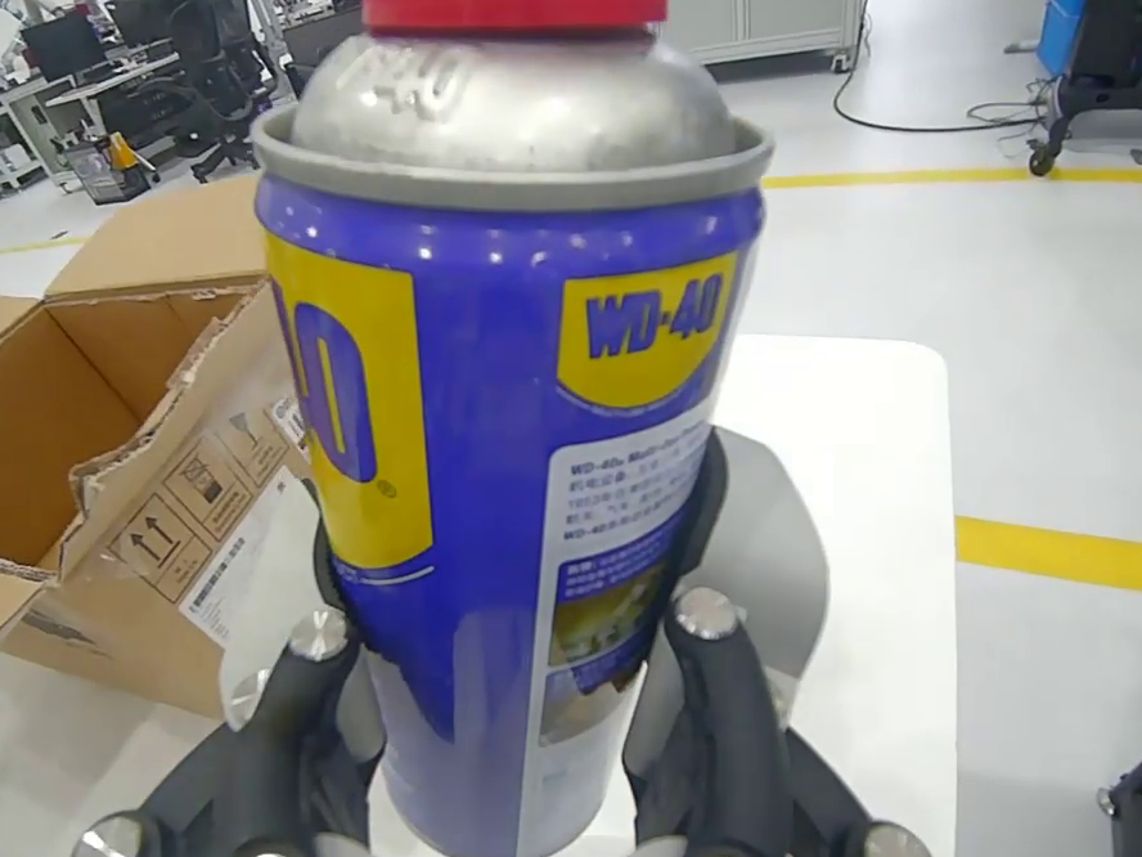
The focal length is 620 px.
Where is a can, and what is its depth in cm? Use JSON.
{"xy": [506, 405], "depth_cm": 6.8}
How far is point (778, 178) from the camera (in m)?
2.422
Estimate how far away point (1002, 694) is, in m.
0.916
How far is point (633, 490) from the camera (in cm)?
8.0
